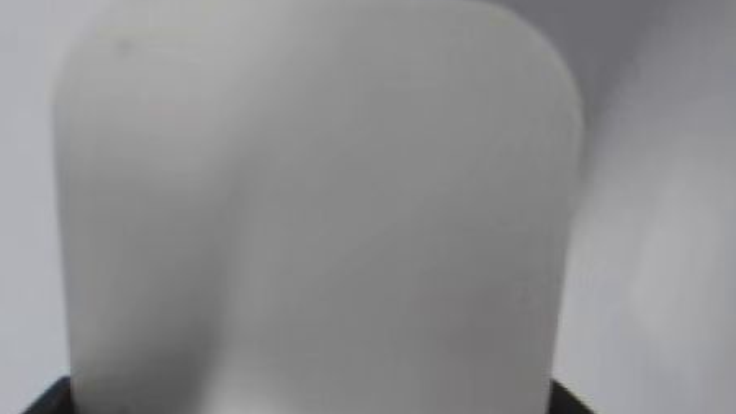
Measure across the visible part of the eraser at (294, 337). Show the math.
Physical size ≈ 5.7 cm
Endpoints: (69, 337), (553, 337)
Apparent size = 553 − 69 = 484 px
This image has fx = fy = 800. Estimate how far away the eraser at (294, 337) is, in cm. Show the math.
Depth = focal length × physical size ÷ apparent size = 800 × 5.7 ÷ 484 = 9.4 cm
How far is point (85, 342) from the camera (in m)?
0.096
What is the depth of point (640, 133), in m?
0.153
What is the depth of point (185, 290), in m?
0.092
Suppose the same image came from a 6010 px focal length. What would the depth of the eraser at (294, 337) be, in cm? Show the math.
Depth = focal length × physical size ÷ apparent size = 6010 × 5.7 ÷ 484 = 70.8 cm
